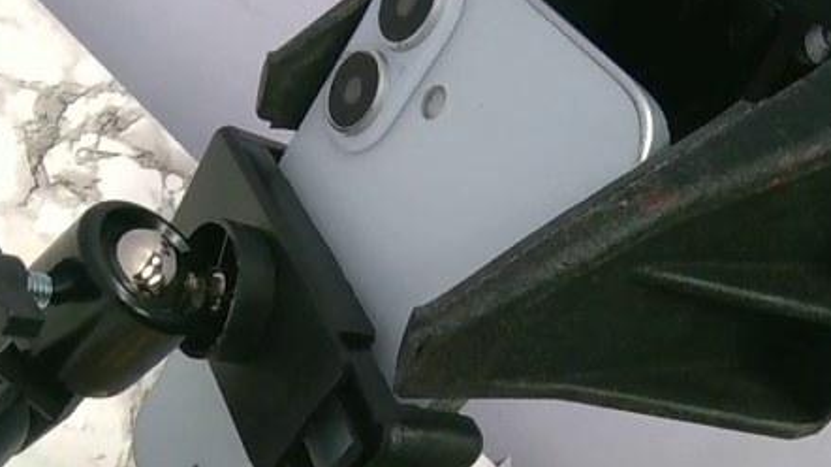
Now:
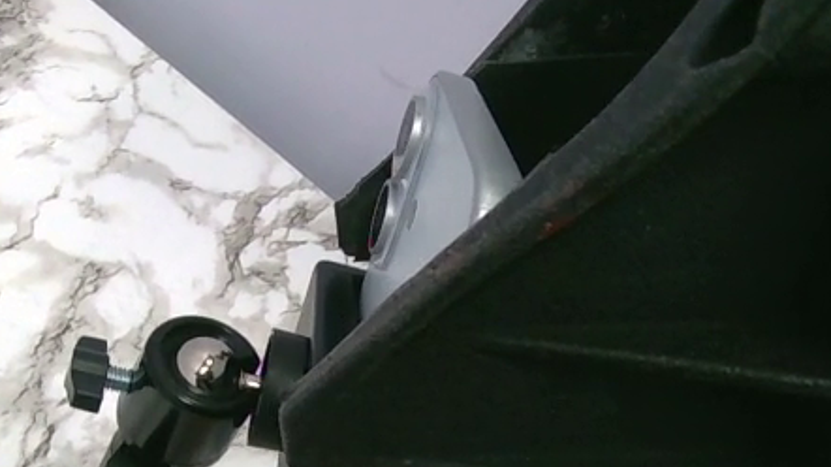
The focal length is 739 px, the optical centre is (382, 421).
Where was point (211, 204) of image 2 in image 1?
[6, 91]
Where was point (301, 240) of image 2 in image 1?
[114, 151]
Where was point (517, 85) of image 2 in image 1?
moved
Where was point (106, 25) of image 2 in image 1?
out of view
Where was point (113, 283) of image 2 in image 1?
out of view
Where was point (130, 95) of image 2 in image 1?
out of view
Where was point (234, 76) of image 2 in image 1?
out of view
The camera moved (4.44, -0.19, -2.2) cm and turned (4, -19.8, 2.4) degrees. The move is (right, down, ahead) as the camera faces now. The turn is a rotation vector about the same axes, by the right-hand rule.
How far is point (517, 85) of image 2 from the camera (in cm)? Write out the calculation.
Match in image 1: it moved, so can't triangulate
Depth ≈ 15.3 cm
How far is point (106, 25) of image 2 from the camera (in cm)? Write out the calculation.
Match in image 1: out of view, so can't triangulate
Depth ≈ 46.8 cm
